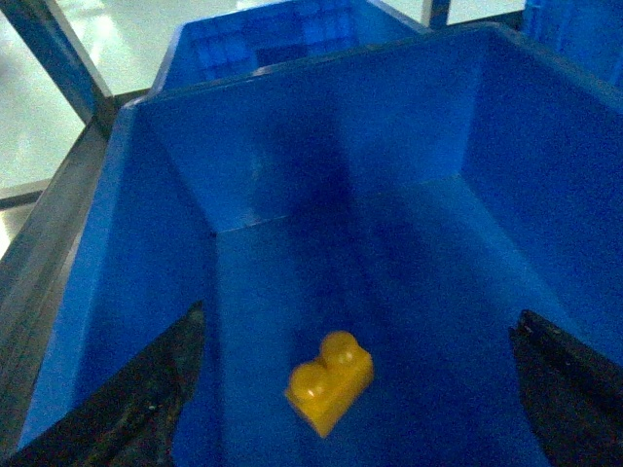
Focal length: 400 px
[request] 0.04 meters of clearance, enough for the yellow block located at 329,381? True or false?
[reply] False.
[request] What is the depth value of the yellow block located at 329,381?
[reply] Approximately 27.4 centimeters.
